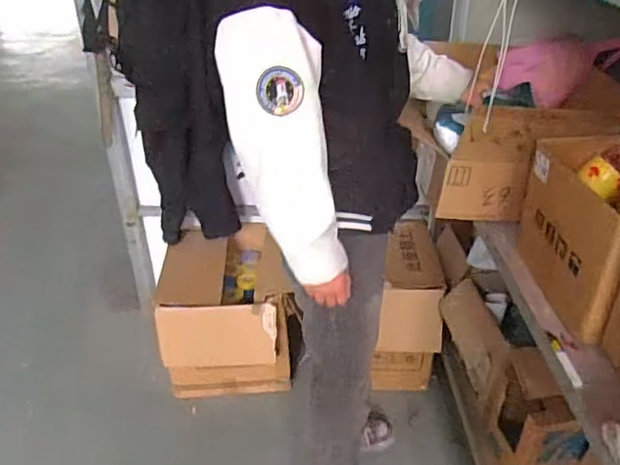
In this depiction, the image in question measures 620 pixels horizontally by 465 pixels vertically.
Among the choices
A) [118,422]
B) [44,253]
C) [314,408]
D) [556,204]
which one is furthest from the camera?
[44,253]

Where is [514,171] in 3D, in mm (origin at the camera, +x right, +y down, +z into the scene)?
(457, -137, 1268)

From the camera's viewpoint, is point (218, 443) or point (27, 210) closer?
point (218, 443)

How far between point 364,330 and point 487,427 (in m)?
0.472

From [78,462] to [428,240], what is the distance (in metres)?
1.313

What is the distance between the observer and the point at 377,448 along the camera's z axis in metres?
1.581

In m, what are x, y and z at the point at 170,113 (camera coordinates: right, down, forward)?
(-0.388, -0.329, 1.593)

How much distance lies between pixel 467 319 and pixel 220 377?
2.431 ft

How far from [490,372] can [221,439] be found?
843mm

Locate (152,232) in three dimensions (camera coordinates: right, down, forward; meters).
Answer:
(-0.514, -0.001, 1.871)

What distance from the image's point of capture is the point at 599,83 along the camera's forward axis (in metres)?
1.394

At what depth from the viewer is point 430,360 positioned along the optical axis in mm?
1710

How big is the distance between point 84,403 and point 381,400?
1.003 meters

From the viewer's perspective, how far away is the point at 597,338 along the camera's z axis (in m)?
0.989

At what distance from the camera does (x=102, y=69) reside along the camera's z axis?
5.094 ft

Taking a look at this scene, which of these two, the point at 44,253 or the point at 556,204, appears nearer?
the point at 556,204

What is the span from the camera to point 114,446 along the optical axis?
1842mm

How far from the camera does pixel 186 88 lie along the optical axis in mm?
1532

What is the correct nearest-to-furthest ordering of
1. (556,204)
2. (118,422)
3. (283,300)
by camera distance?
(556,204) < (283,300) < (118,422)

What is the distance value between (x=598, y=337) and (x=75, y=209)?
6.217ft

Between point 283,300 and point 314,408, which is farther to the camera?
point 283,300

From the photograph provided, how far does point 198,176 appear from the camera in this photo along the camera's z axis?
168.5cm

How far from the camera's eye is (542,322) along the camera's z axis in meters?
1.090
